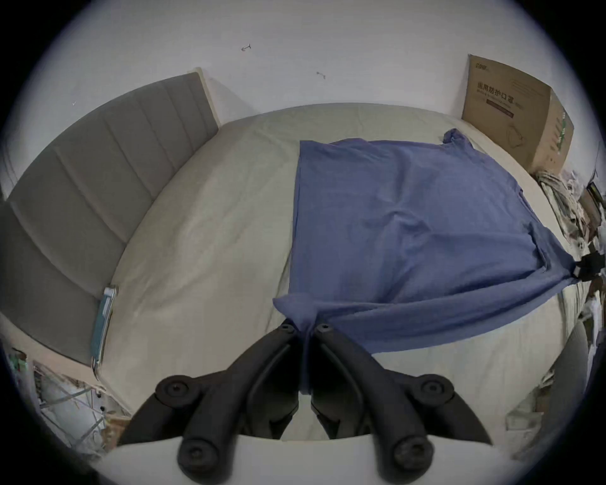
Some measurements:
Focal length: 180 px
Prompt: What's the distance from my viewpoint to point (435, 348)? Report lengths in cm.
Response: Approx. 13 centimeters

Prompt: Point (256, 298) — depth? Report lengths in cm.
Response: Approx. 20 centimeters

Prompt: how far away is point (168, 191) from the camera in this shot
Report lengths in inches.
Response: Approx. 16 inches

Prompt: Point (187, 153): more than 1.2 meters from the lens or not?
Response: No

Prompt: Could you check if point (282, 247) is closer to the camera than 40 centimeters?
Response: Yes

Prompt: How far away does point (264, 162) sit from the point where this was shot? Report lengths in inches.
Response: Approx. 15 inches

